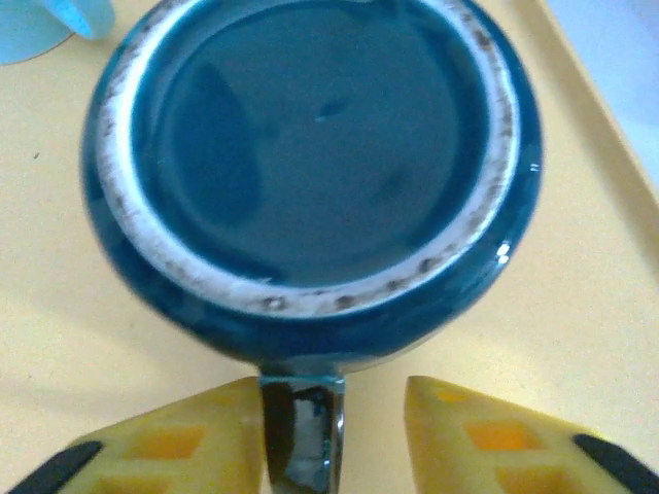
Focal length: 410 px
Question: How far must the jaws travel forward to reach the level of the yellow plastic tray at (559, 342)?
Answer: Roughly 39mm.

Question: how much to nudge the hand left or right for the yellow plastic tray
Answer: 75mm to the right.

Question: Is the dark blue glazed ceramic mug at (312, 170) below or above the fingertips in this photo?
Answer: Above.

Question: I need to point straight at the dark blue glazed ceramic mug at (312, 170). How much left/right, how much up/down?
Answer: 4mm to the left, 54mm up.

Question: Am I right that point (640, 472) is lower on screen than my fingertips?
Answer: Yes.

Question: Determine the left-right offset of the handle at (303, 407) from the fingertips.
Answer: 6mm to the left.

